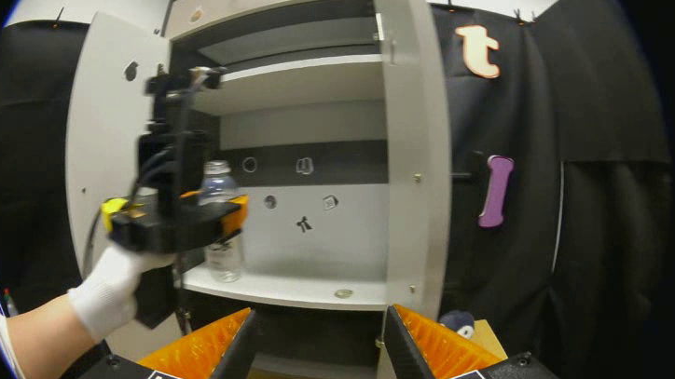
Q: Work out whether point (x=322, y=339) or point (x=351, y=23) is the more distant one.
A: Point (x=322, y=339).
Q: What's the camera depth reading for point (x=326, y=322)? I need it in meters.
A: 0.695 m.
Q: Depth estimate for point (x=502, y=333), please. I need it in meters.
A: 0.890 m.
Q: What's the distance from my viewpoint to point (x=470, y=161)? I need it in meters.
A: 0.878 m.
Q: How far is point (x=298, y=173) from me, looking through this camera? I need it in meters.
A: 0.689 m.
